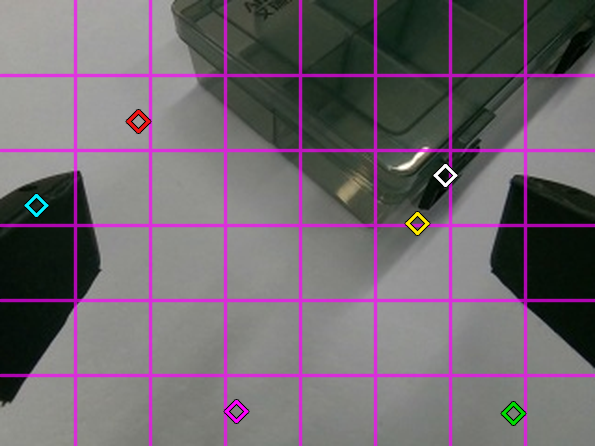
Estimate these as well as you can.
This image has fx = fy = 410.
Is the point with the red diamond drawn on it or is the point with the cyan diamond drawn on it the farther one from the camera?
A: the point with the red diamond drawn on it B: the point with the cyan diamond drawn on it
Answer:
A
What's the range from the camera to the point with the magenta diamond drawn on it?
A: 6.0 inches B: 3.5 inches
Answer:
A
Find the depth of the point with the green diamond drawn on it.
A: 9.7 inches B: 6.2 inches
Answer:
B
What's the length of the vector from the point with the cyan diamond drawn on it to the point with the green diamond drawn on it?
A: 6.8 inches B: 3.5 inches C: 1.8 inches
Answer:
A
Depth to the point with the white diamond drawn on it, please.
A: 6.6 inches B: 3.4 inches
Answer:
A
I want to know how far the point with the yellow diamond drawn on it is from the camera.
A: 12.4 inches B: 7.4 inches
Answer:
B
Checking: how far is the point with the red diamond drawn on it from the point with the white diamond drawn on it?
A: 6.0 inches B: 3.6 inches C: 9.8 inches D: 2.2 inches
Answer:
A
